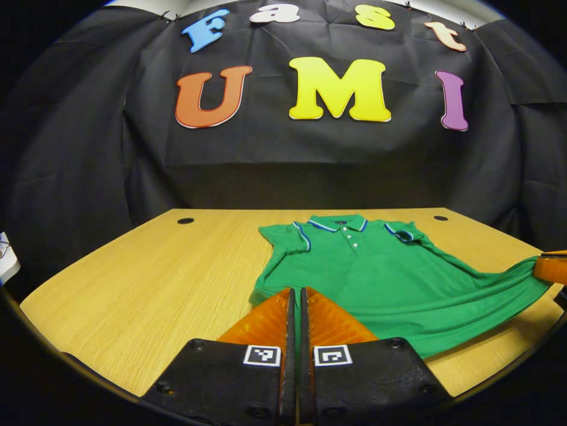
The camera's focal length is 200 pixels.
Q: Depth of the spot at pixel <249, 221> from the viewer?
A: Its depth is about 54.8 centimeters.
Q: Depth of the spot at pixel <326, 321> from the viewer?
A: Its depth is about 9.4 centimeters.
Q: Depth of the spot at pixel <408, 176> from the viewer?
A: Its depth is about 59.0 centimeters.
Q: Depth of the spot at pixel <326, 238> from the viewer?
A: Its depth is about 41.0 centimeters.
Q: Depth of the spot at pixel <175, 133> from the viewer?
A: Its depth is about 60.2 centimeters.
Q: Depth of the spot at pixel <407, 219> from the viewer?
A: Its depth is about 50.5 centimeters.
